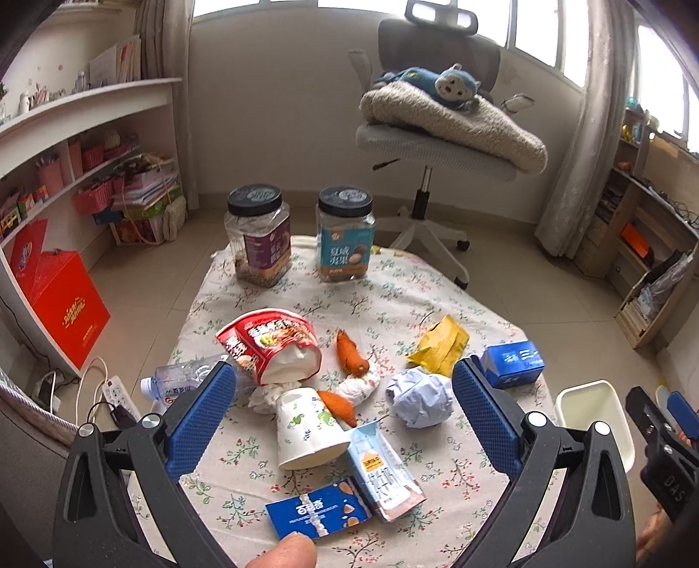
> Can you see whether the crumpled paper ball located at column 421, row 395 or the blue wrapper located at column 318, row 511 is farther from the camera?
the crumpled paper ball
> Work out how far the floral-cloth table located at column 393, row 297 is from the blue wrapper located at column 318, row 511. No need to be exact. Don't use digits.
thirty-seven centimetres
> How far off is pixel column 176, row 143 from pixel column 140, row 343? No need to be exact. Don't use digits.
ninety-four centimetres
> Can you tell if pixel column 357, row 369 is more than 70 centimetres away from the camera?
no
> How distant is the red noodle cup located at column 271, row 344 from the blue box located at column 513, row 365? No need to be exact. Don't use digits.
thirty-five centimetres
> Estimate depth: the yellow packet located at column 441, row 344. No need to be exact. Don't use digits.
thirty-nine centimetres
